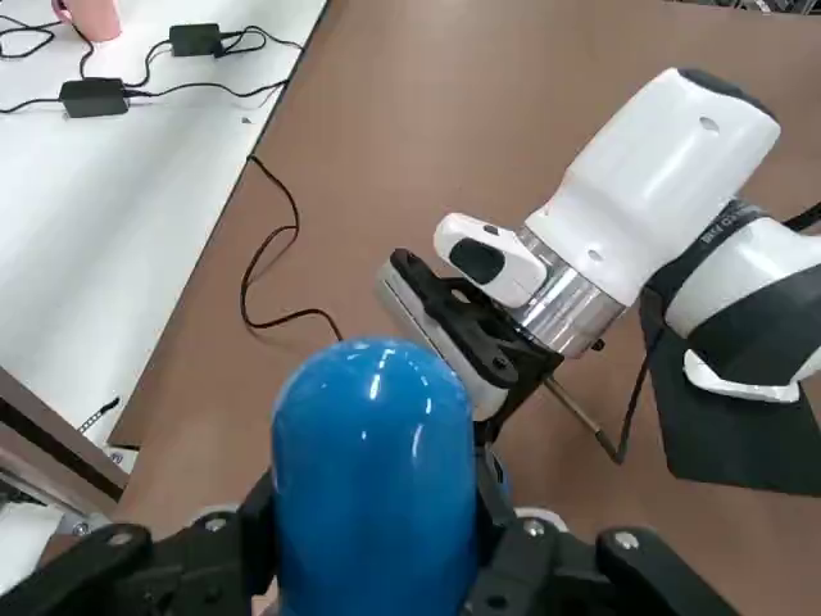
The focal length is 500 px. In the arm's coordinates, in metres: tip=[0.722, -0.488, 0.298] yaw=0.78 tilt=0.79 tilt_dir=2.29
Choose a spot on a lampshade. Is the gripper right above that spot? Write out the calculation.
Lampshade: at (372, 462)
Where the gripper would land: (386, 476)
Error right in the image ≈ -0.002 m
Error up in the image ≈ -0.011 m (measured in the arm's xy plane; from this camera angle, the point appears above the landing spot)
Image right, in the arm's axes = (cos(yaw), sin(yaw)) = (cos(0.78), sin(0.78)) = (0.711, 0.703)
Image up, in the arm's axes = (-sin(yaw), cos(yaw)) = (-0.703, 0.711)
Move = error right * image right + error up * image up = -0.002 * (0.711, 0.703) + (-0.011) * (-0.703, 0.711) = (0.006, -0.009) m
New position = tip + move = (0.722, -0.488) + (0.006, -0.009) = (0.728, -0.497) m
Length of the move = sqrt(0.006^2 + (-0.009)^2) = 0.011 m
Lined up (within 0.02 m)? 0.011 < 0.02, so yes
